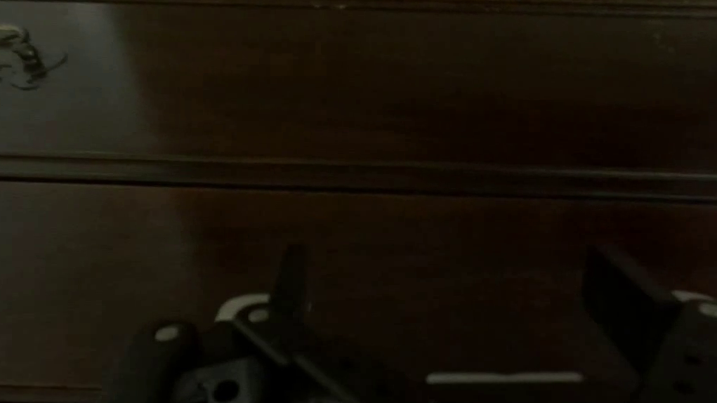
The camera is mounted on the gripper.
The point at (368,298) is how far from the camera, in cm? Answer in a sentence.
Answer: The camera depth at the point at (368,298) is 19.0 centimeters.
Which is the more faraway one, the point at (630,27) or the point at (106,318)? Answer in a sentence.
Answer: Between the point at (106,318) and the point at (630,27), the one that lies farther from the camera is the point at (630,27).
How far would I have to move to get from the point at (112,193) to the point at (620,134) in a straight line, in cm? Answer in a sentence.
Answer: A straight line from the point at (112,193) to the point at (620,134) would be 24.3 centimeters long.
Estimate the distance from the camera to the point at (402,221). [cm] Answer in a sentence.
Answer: Judging by eye, the point at (402,221) is 21.6 centimeters from the camera.
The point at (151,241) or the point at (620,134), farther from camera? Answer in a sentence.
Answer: Of the point at (151,241) and the point at (620,134), the one with the larger depth is the point at (620,134).
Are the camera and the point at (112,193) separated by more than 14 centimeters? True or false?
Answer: true
